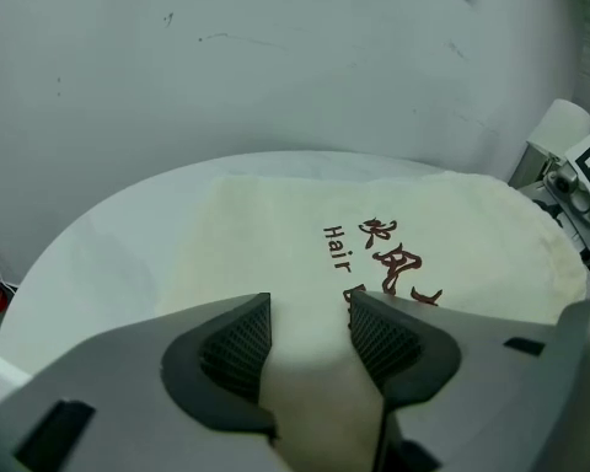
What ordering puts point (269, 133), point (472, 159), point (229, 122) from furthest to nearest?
point (472, 159), point (269, 133), point (229, 122)

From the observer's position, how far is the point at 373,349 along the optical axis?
0.264 ft

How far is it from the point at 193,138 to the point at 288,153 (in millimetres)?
171

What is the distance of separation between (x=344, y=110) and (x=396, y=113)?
0.429ft

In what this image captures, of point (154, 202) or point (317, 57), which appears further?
point (317, 57)

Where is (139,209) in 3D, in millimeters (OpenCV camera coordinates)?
(-158, -21, 160)

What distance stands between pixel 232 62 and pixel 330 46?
0.163 metres

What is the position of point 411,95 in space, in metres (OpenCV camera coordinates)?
(0.251, -0.300, 0.283)

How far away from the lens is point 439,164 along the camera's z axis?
1.449ft

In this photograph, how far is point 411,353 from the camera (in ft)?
0.174

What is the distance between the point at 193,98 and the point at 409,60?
1.376 ft

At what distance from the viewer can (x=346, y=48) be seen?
21.0 cm

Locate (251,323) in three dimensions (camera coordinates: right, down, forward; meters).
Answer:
(-0.021, 0.043, 0.087)

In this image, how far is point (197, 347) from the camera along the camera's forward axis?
0.175 ft

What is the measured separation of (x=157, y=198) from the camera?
0.176 meters

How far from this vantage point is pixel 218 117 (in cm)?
26.2

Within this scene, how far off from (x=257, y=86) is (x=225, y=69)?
0.058 metres

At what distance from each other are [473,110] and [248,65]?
62.3 centimetres

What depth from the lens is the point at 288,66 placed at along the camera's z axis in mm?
225

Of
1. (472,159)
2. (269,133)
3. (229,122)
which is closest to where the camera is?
(229,122)

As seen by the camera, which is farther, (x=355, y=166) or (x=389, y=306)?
(x=355, y=166)

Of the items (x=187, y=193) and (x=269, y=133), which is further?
(x=269, y=133)

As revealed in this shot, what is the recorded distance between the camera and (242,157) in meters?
0.269
